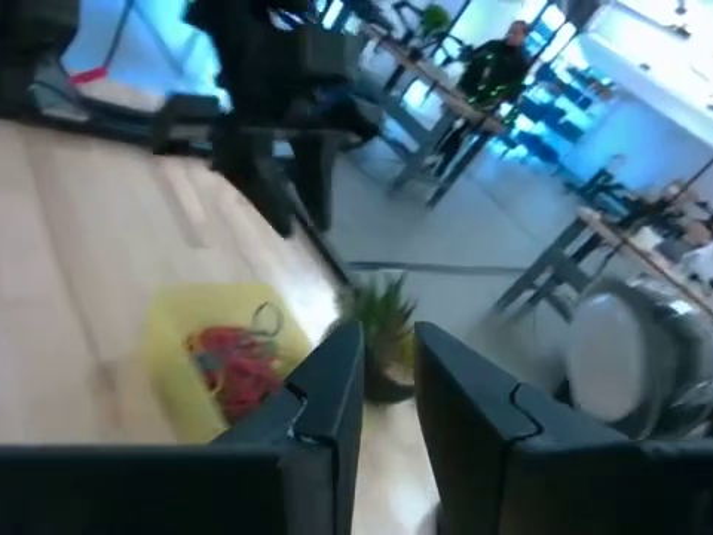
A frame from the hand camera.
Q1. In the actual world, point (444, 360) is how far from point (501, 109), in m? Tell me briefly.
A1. The distance of point (444, 360) from point (501, 109) is about 4.008 metres.

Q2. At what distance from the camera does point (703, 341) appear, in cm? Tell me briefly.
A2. Point (703, 341) lies at roughly 31.5 centimetres from the camera.

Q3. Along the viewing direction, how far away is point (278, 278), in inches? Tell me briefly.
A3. Relative to the camera, point (278, 278) sits at a depth of 24.2 inches.

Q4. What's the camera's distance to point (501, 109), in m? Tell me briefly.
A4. The camera is separated from point (501, 109) by 3.734 metres.

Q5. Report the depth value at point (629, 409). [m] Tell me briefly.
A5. In this image, the depth of point (629, 409) is roughly 0.328 metres.

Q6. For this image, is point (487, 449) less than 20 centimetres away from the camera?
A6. Yes.

